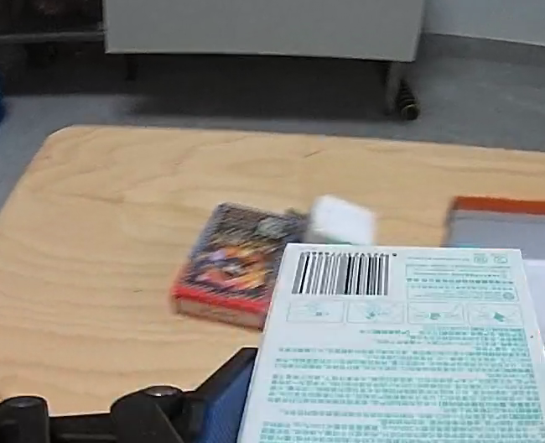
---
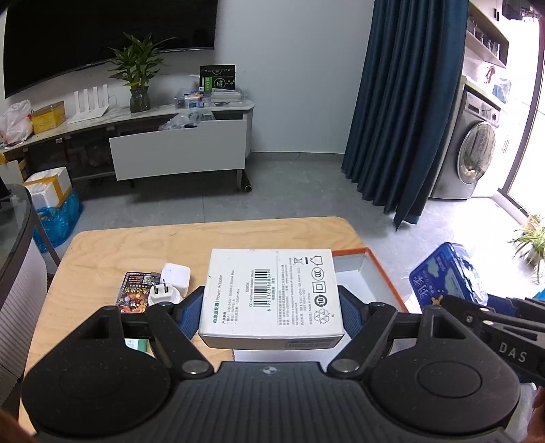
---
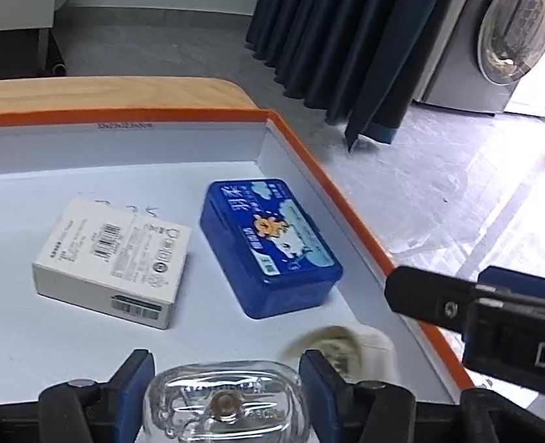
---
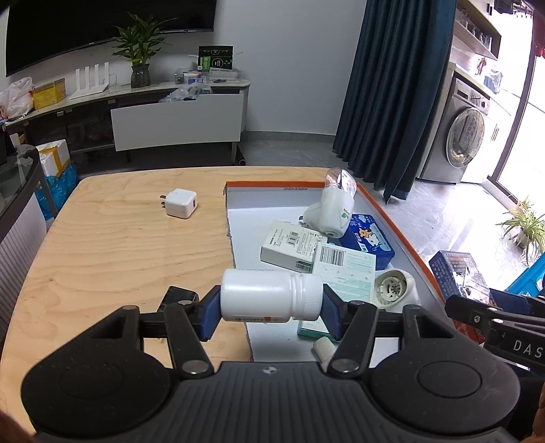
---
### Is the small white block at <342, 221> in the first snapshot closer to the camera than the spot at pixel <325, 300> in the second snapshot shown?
Nope

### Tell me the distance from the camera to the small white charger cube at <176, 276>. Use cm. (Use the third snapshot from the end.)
33

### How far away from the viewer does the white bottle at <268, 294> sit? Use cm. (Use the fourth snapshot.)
13

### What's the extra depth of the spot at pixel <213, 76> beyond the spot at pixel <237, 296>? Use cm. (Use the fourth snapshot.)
102

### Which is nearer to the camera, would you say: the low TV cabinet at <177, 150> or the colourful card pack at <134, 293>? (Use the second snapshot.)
colourful card pack

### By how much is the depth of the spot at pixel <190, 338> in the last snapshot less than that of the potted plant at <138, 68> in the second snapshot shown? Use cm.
81

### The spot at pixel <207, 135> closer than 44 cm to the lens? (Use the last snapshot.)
Nope

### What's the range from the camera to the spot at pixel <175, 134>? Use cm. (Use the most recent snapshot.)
103

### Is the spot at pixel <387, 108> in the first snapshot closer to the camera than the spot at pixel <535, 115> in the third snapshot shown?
Yep

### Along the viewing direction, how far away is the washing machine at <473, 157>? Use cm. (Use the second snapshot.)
141

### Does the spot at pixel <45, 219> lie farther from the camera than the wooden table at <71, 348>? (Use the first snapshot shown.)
Yep

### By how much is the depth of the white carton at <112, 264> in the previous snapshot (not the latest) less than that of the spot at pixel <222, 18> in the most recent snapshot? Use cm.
80

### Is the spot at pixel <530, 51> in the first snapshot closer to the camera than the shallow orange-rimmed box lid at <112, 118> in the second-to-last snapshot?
Nope

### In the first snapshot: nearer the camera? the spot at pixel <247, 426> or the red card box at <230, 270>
spot at pixel <247, 426>

